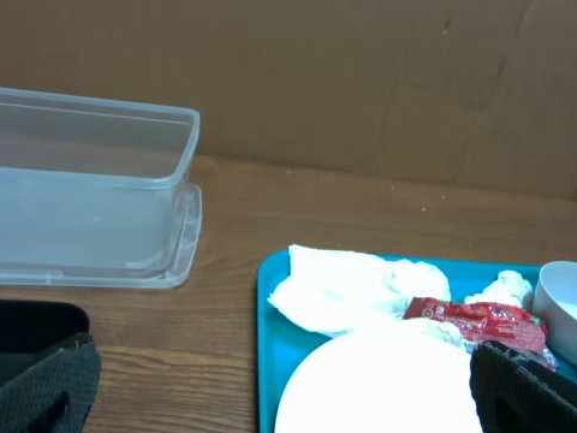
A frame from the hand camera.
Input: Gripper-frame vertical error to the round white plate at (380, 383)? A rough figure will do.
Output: down 16 cm
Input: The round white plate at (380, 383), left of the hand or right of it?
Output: right
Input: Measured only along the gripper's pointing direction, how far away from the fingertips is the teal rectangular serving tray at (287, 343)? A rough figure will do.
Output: 16 cm
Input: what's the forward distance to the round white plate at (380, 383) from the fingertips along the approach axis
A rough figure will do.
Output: 13 cm
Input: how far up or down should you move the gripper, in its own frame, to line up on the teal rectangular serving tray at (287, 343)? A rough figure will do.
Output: down 15 cm
